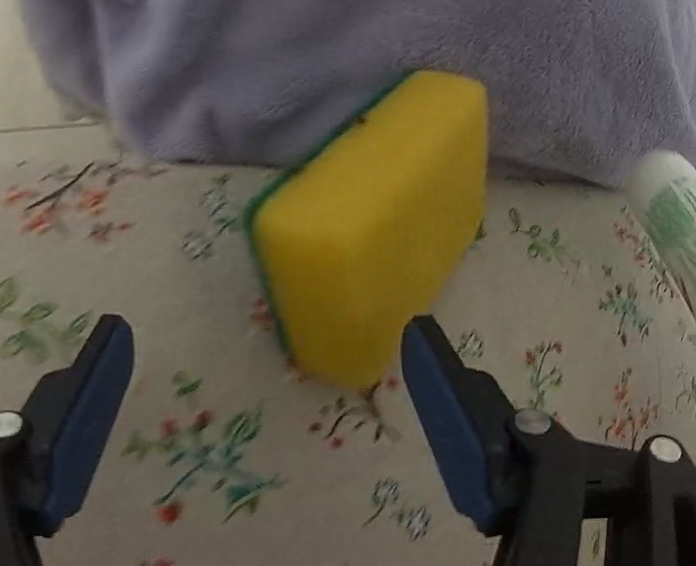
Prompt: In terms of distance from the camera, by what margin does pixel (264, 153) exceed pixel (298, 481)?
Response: Approximately 3.9 cm.

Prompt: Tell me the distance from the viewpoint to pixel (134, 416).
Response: Approximately 12.4 cm.

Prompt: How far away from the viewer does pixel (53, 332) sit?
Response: Approximately 12.4 cm.

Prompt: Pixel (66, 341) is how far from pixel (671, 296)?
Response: Approximately 28.8 cm.

